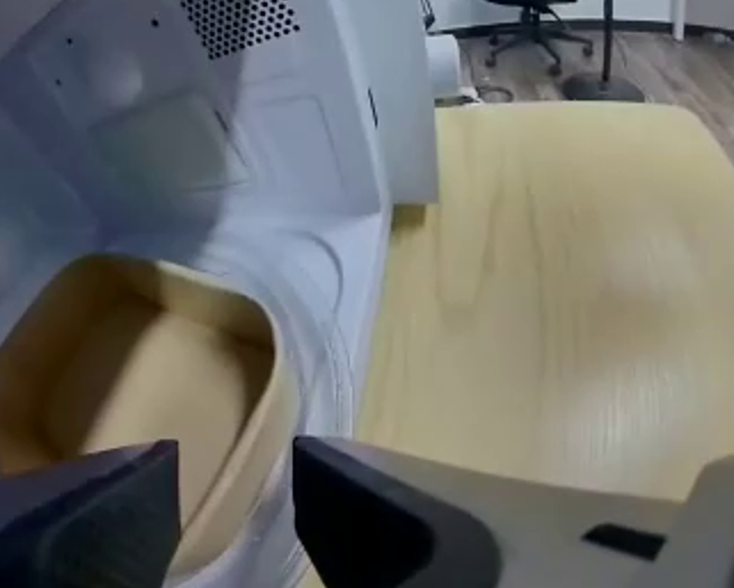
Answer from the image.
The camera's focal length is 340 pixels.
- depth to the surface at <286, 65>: 145 mm
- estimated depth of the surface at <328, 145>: 185 mm
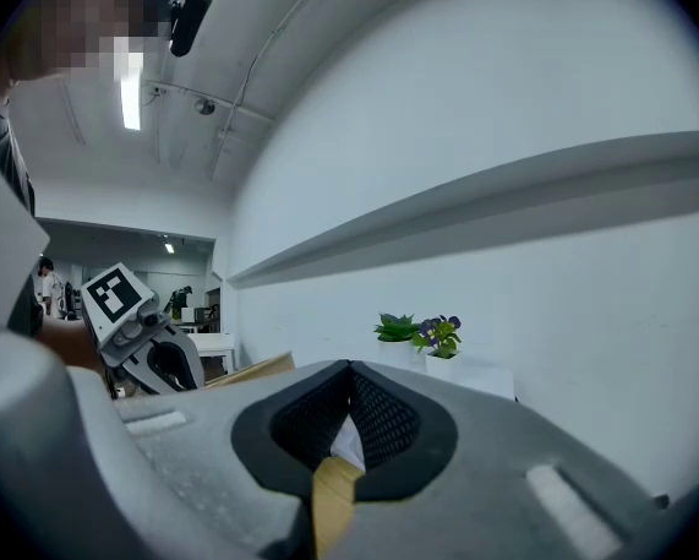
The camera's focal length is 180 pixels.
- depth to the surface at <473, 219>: 487 mm
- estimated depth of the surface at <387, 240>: 713 mm
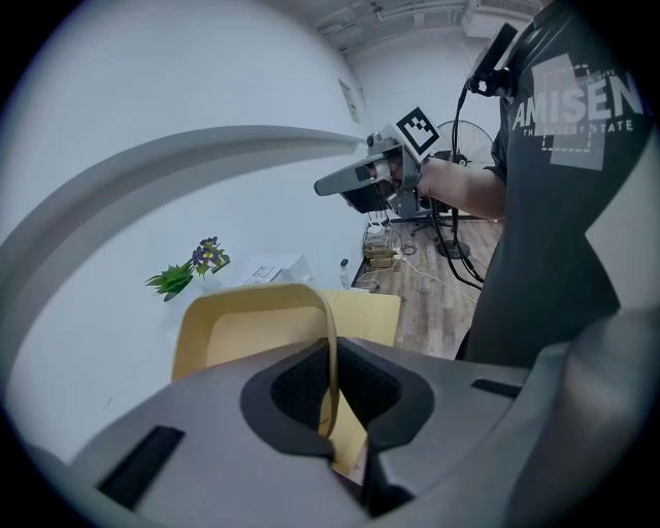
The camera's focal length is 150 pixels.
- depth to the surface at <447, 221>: 2173 mm
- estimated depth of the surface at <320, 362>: 91 mm
